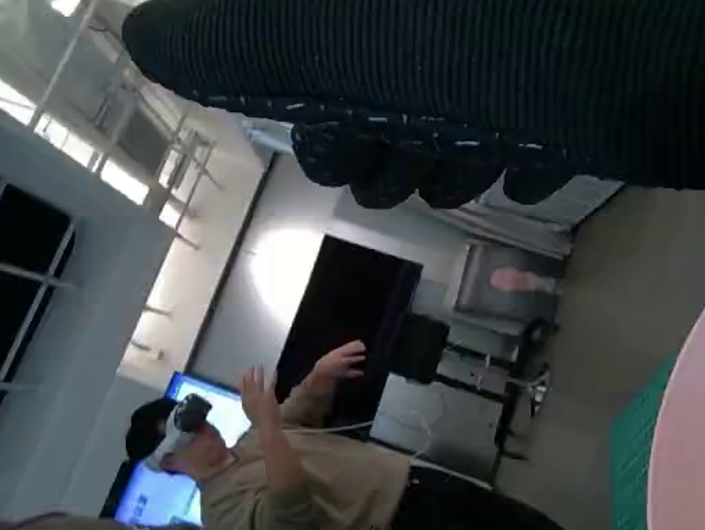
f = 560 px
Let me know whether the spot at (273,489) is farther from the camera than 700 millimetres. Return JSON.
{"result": true}
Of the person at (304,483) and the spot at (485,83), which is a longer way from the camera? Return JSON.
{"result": "person at (304,483)"}
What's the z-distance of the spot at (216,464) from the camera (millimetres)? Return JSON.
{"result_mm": 1303}
